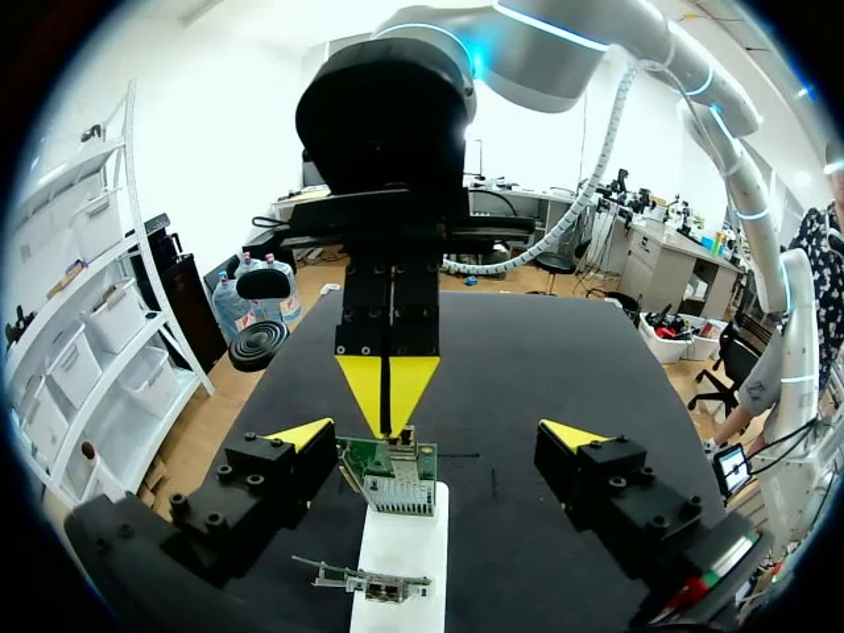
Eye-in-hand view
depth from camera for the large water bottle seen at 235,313 1507mm.
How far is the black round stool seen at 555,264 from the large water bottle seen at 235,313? 2223mm.
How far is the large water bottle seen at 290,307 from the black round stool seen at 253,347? 800mm.
